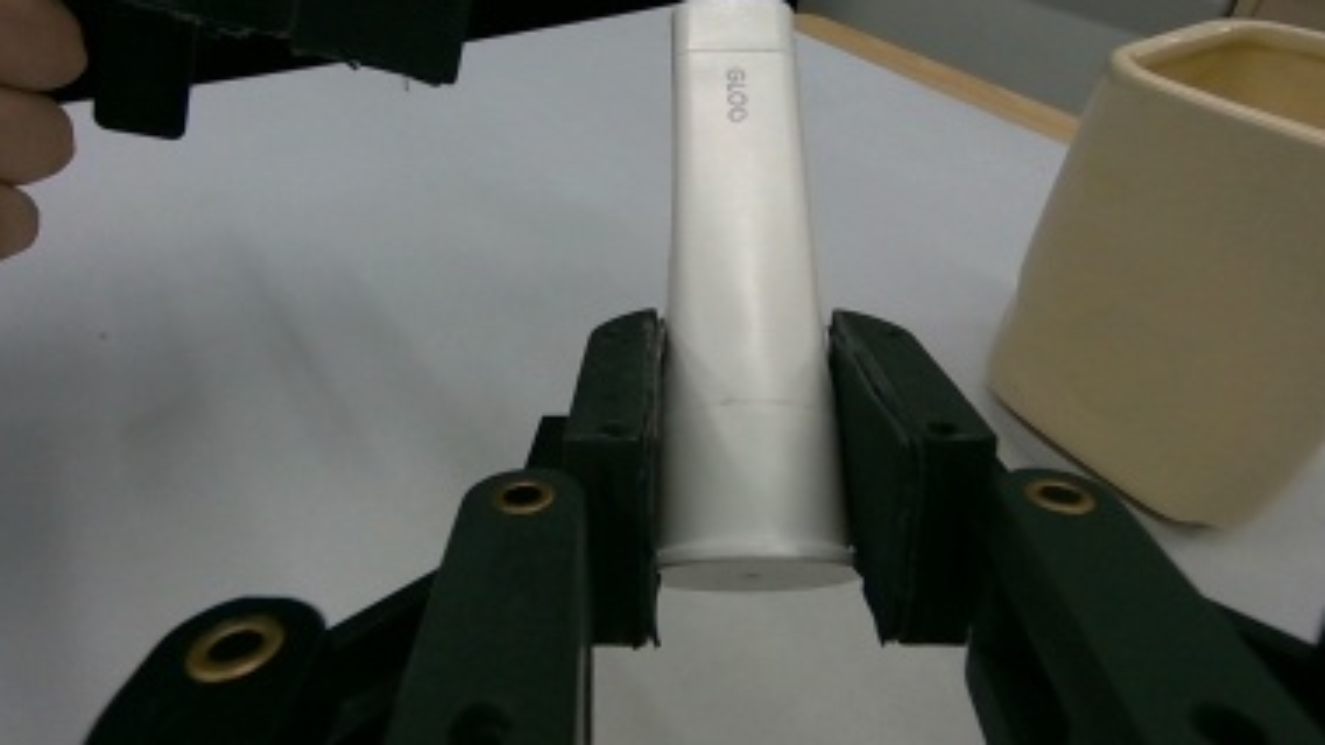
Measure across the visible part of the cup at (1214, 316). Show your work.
True span ≈ 13.6 cm
Edges: (1146, 510), (1315, 32)
Span in pixels = √((1315 - 1146)² + (510 - 32)²) = 507 px
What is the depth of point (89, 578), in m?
0.179
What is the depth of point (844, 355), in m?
0.084
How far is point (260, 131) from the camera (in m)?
0.371
